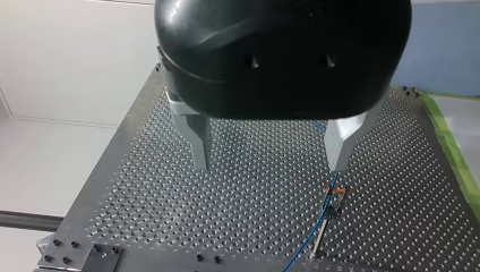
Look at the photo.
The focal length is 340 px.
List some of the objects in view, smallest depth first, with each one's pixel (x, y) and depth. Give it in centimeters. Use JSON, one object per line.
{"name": "thin metal rod", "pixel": [316, 249], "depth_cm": 59.3}
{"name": "thin metal rod", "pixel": [16, 220], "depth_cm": 64.9}

